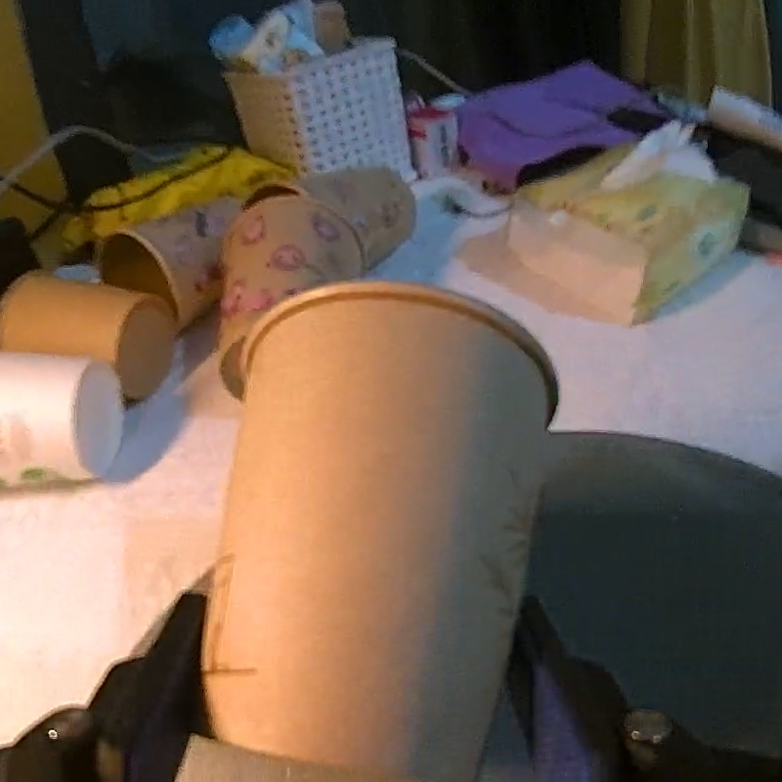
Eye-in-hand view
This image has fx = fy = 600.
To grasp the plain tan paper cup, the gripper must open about 5.5 cm.
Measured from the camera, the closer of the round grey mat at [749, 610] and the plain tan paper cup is the plain tan paper cup.
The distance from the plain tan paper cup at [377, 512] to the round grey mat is 14.4 cm.
